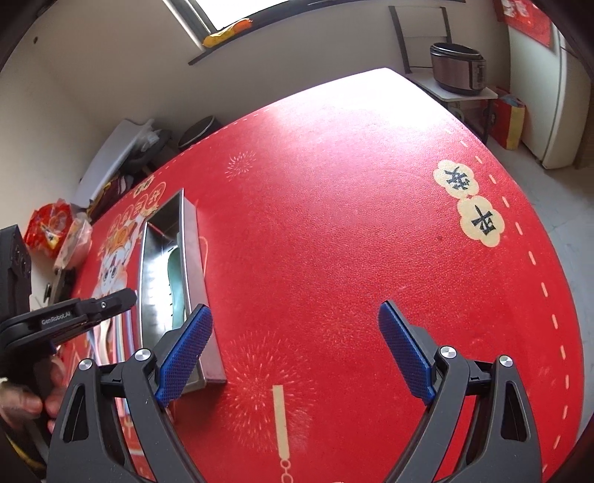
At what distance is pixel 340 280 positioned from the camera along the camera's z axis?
19.3cm

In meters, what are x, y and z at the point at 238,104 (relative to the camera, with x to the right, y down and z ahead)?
(-0.288, -0.753, 1.027)

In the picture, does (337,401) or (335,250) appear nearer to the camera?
(337,401)

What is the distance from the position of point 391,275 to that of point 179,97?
1307 millimetres

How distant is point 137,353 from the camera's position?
68mm

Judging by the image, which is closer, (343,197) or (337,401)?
(337,401)

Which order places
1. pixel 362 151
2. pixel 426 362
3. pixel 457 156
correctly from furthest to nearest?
pixel 362 151 > pixel 457 156 > pixel 426 362

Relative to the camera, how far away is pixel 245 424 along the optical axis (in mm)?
156

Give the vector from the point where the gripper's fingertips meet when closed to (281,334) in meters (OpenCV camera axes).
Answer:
(-0.010, 0.039, 0.060)

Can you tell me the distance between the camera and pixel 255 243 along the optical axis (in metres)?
0.253

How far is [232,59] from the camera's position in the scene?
807 mm

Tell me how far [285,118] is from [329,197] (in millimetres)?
235

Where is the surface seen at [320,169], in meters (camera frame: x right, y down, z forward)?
(0.034, -0.096, 0.272)

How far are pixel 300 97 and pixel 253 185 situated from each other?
25.9 centimetres

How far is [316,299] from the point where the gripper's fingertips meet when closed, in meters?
0.068

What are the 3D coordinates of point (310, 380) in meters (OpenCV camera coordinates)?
(0.014, 0.106, 0.160)

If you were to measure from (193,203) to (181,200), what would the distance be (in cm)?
5.8

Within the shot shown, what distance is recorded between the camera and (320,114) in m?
0.340

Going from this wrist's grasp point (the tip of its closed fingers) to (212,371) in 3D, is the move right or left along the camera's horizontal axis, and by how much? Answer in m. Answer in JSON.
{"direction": "left", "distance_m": 0.072}

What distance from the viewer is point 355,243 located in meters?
0.204

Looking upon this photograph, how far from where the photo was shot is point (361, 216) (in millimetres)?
216

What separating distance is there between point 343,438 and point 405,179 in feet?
0.811

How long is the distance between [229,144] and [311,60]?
86.1 centimetres

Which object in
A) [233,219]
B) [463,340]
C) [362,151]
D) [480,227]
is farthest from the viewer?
[233,219]

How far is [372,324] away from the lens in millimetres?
164

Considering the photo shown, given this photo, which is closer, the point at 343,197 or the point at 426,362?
the point at 426,362

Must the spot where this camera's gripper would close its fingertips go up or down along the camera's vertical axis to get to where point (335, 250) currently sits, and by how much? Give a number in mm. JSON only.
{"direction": "up", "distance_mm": 33}
